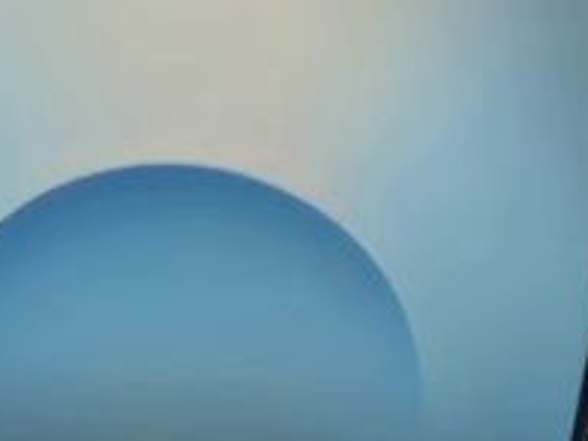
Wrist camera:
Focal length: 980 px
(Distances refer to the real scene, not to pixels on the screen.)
Could you work out the distance between point (520, 55) and point (172, 46)? A rough figure will do.
=> 27 millimetres
what's the real distance point (46, 97) to point (100, 304)
A rough figure will do.
=> 18 millimetres
Depth of point (46, 97) from the viewer? A rough figure will do.
=> 76 millimetres
Could you estimate how far point (142, 208) is from the camera? A rough figure will do.
=> 79 millimetres
Let me know the depth of point (520, 55). A rough figure will do.
=> 80 millimetres
